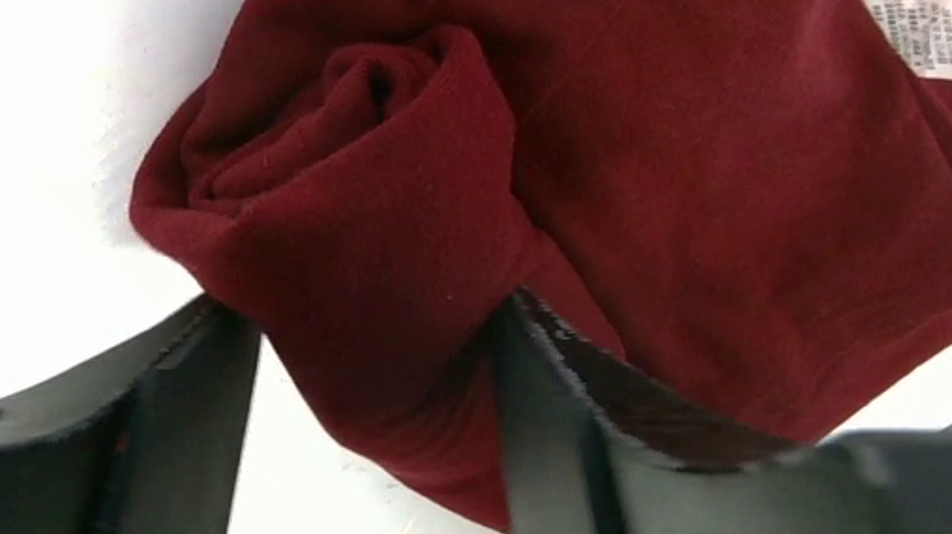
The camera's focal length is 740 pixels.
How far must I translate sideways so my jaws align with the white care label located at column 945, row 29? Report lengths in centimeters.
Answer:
right by 12.4
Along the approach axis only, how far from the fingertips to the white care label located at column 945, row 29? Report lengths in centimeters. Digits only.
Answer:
5.1
